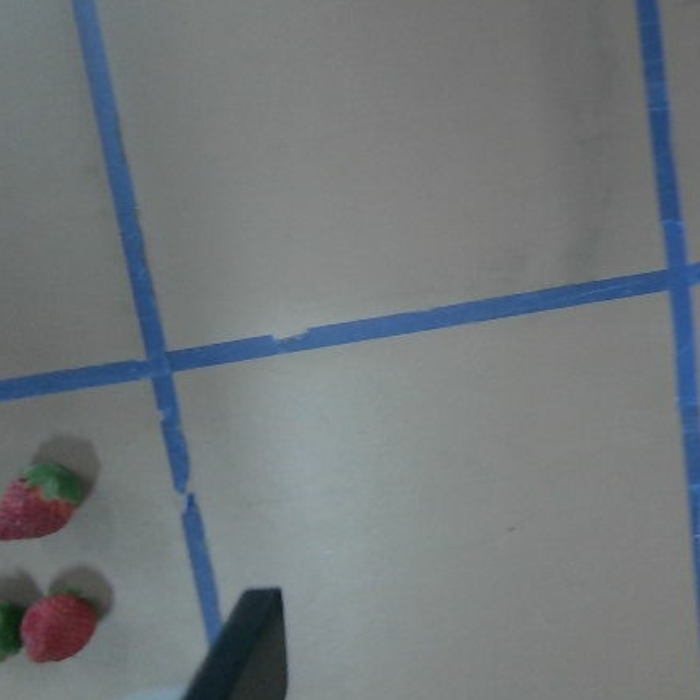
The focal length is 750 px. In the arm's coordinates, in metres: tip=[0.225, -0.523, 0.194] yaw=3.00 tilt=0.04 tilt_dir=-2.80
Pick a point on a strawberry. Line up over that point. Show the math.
Strawberry: pixel (42, 498)
Spot straight below the gripper: (467, 419)
Offset right in the picture ≈ -0.189 m
Offset up in the picture ≈ -0.025 m
Picture right, in the arm's axes = (cos(yaw), sin(yaw)) = (cos(3.00), sin(3.00)) = (-0.990, 0.141)
Picture up, in the arm's axes = (-sin(yaw), cos(yaw)) = (-0.141, -0.990)
Move = offset right × picture right + offset up × picture up = -0.189 × (-0.990, 0.141) + (-0.025) × (-0.141, -0.990) = (0.191, -0.002) m
Target = tip + move = (0.225, -0.523) + (0.191, -0.002) = (0.416, -0.525) m
Distance to move = √(0.191² + (-0.002)²) = 0.191 m
Lined up before moving (within 0.02 m)? 0.191 ≥ 0.02, so no
